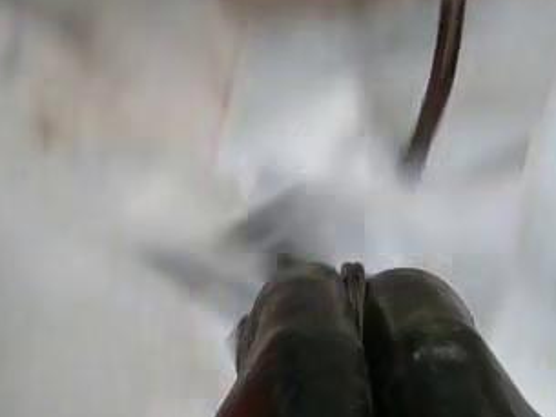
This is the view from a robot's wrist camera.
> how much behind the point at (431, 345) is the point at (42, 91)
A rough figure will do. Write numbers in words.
six hundred fifty-nine millimetres
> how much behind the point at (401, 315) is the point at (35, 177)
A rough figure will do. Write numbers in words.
six hundred fourteen millimetres
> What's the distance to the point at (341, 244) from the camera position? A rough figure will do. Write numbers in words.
seven hundred four millimetres
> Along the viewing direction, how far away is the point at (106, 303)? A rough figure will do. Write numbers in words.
six hundred sixty-one millimetres
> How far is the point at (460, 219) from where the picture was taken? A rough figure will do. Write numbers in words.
seven hundred twenty-nine millimetres
